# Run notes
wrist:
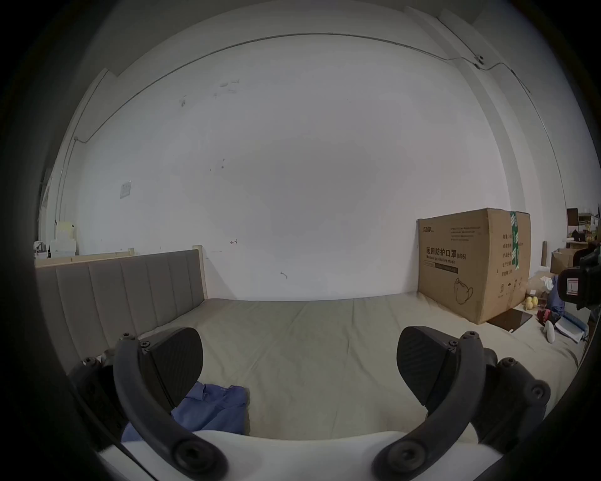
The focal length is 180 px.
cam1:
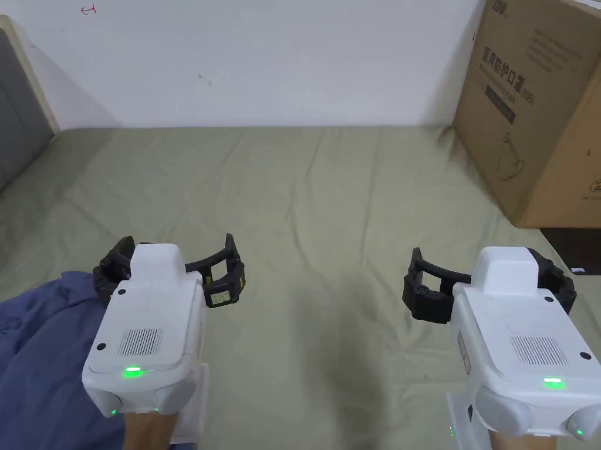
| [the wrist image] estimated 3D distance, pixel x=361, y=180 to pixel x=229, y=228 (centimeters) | 91.7 |
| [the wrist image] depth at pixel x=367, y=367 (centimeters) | 41.3 |
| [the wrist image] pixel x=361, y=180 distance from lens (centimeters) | 106.0 |
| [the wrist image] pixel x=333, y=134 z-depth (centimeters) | 106.5 |
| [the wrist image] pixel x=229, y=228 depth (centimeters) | 112.3 |
